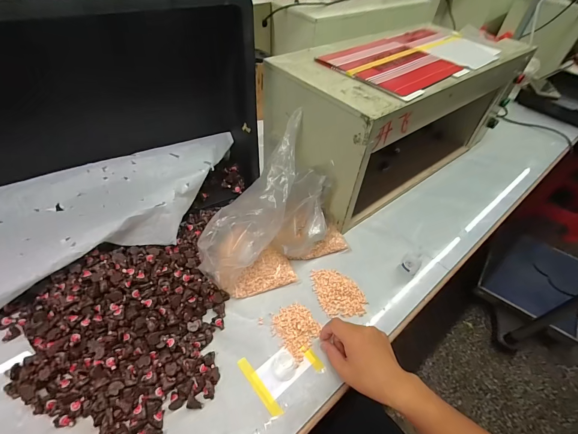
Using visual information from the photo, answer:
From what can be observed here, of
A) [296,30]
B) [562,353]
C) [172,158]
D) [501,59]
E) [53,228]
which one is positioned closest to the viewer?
[53,228]

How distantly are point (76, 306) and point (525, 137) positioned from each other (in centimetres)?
122.7

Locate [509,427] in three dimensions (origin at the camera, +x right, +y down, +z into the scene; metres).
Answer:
(0.765, 0.730, 1.028)

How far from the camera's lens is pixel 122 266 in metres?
0.501

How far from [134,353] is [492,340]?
1348mm

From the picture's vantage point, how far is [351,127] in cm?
49.9

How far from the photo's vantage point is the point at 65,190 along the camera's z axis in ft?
1.811

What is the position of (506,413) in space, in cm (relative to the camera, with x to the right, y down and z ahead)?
(77.6, 69.9, 105.5)

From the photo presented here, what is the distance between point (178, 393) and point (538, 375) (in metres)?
1.375

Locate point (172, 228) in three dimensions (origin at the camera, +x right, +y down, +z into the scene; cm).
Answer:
(-22.1, 2.1, 56.1)

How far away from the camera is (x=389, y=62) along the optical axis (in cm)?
60.1

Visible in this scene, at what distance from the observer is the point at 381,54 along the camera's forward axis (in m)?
0.632

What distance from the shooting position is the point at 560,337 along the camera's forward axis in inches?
44.87

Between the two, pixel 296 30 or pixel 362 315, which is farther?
pixel 296 30

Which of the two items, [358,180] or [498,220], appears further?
[498,220]

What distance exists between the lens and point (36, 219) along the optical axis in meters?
0.518

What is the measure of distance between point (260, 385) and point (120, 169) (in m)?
0.474

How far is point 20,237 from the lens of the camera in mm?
497

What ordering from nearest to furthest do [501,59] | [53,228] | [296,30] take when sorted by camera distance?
1. [53,228]
2. [501,59]
3. [296,30]

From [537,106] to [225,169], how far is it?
1183mm

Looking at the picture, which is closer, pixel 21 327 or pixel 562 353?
pixel 21 327

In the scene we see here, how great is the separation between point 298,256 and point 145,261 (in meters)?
0.283

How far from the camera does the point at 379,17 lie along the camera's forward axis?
924 millimetres
